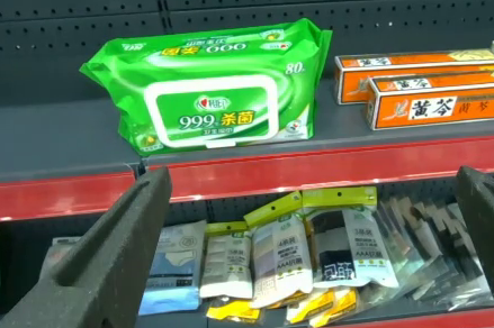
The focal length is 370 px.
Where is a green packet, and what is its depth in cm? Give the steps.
Location: (212, 89)
Edges: (112, 99), (318, 77)
Size in the image = sqrt((318 - 112)^2 + (99 - 77)^2) = 207 px
Physical size: about 18.7 cm
Depth = focal length * physical size / size in the image = 370 * 18.7 / 207 = 33.4 cm
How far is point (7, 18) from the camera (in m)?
0.531
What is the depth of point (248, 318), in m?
0.705
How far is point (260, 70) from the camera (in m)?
0.316
